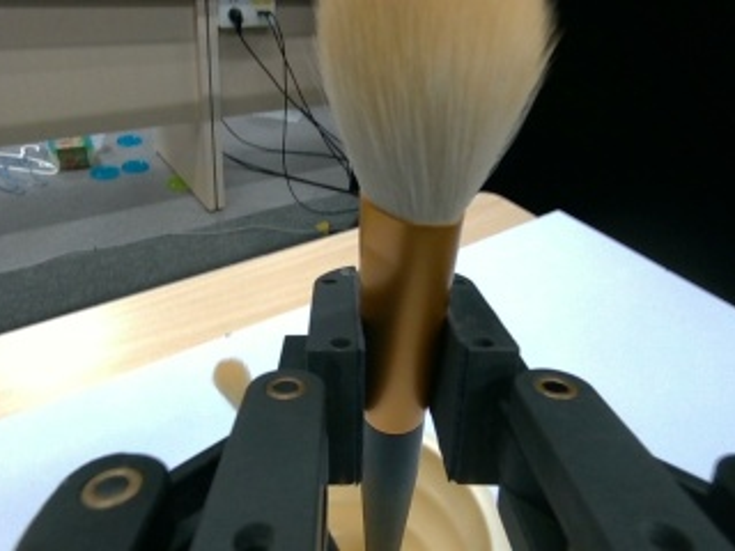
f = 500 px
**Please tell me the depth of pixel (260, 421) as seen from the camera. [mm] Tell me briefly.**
Roughly 63 mm from the viewpoint.

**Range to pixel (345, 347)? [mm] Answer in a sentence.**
It's about 78 mm away.

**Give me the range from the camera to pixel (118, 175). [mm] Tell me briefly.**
1769 mm from the camera.

